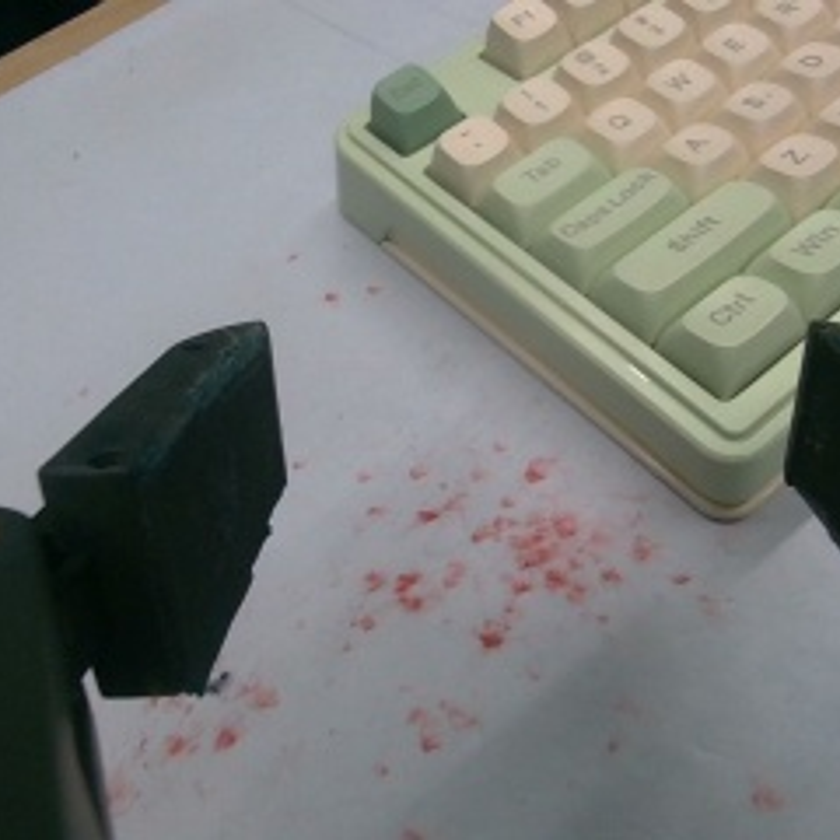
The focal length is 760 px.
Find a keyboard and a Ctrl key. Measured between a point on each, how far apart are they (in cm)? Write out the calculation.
Keyboard: pixel (670, 180), depth ≈ 15.9 cm
Ctrl key: pixel (740, 323), depth ≈ 13.5 cm
Gap across the image ≈ 3.4 cm
Depth gap = 15.9 − 13.5 = 2.4 cm
Distance = √(gap across the image² + depth gap²) = √(3.4² + 2.4²) = 4.2 cm
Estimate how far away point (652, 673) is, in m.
0.132
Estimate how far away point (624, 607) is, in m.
0.139
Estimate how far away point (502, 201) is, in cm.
16.4
